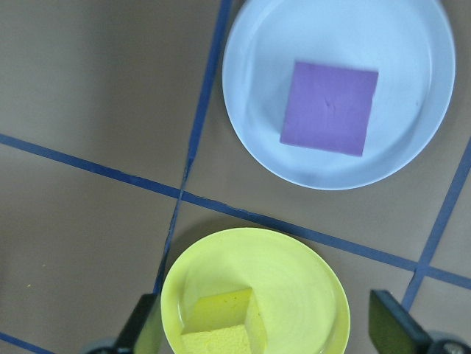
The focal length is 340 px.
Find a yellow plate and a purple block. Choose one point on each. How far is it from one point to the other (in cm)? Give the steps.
Yellow plate: at (295, 273), depth ≈ 33.9 cm
Purple block: at (330, 106), depth ≈ 28.4 cm
Offset across the image ≈ 15.6 cm
Depth offset = 33.9 − 28.4 = 5.5 cm
Straight-line distance = √(offset across the image² + depth offset²) = √(15.6² + 5.5²) = 16.5 cm
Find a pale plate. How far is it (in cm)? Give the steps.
Pixel: (257, 88)
Opposite edges: (224, 95), (451, 95)
Size in pixels = 451 − 224 = 227 px
Actual size ≈ 19.2 cm
Depth = focal length × actual size ÷ size in pixels = 340 × 19.2 ÷ 227 = 28.8 cm
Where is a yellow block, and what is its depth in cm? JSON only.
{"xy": [221, 321], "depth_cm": 31.3}
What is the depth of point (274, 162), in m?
0.318
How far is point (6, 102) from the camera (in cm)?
35.9
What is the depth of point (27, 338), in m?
0.411
